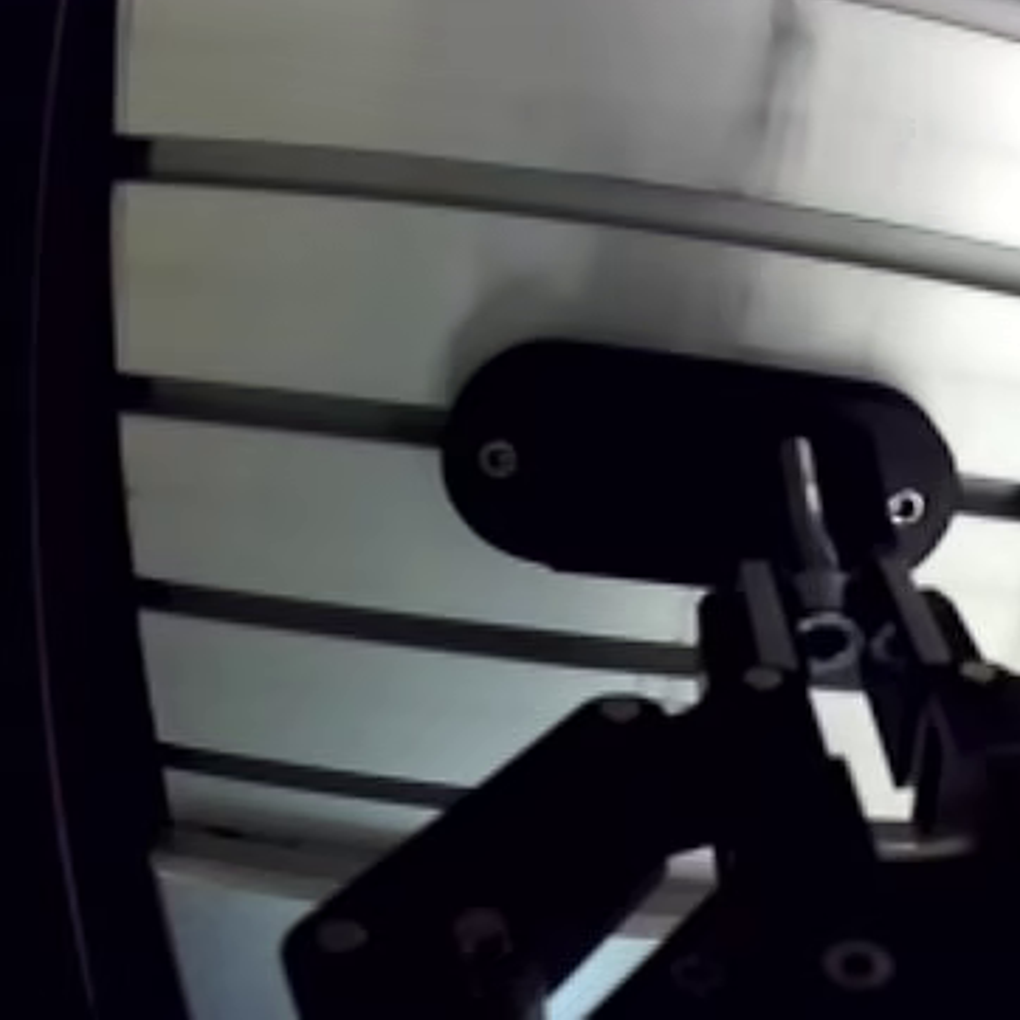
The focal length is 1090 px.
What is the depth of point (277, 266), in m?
0.198
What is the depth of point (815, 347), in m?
0.210
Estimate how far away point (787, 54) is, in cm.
18.3
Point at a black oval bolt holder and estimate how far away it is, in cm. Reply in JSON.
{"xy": [745, 480], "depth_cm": 21.1}
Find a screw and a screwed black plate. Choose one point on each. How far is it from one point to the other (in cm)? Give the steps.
Screw: at (497, 455), depth ≈ 20.8 cm
Screwed black plate: at (607, 443), depth ≈ 20.9 cm
Difference across the image ≈ 2.1 cm
Depth difference = 20.9 - 20.8 = 0.1 cm
Straight-line distance = √(difference across the image² + depth difference²) = √(2.1² + 0.1²) = 2.1 cm
